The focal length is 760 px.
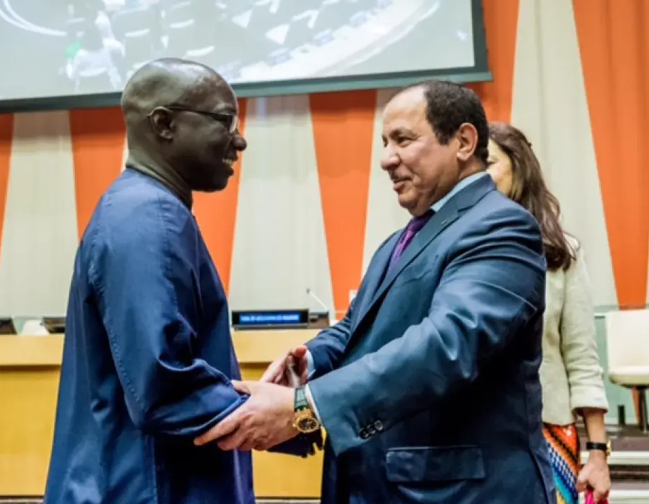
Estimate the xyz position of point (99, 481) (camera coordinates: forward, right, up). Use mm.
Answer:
(1142, -340, -346)

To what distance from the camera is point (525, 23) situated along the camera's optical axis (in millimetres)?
4804

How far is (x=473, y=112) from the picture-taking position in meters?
1.41

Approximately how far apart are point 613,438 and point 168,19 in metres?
3.68

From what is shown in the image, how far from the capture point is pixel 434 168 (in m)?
1.40

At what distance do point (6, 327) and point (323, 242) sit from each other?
2206 millimetres

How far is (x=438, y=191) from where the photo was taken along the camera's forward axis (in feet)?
4.66

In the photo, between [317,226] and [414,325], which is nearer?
[414,325]

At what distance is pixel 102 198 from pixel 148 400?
0.37 metres

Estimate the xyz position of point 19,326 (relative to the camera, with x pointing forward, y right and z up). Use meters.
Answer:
(4.68, -1.88, -0.46)

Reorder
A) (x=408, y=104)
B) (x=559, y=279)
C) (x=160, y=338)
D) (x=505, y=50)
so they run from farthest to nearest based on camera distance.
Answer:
(x=505, y=50) → (x=559, y=279) → (x=408, y=104) → (x=160, y=338)

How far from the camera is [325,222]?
4.95 m

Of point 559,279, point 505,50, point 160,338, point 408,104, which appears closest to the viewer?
point 160,338

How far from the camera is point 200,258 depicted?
1.23 m

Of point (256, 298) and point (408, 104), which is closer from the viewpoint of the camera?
point (408, 104)

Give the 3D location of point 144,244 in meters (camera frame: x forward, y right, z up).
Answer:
(1.12, -0.27, 0.01)

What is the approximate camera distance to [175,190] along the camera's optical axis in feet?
4.29

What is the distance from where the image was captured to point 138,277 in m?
1.11

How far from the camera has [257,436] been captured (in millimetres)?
1182

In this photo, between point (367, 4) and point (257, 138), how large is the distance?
3.66 ft

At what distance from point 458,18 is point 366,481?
12.9ft

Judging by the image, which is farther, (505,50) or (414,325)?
(505,50)

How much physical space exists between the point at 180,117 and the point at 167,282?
0.33 m
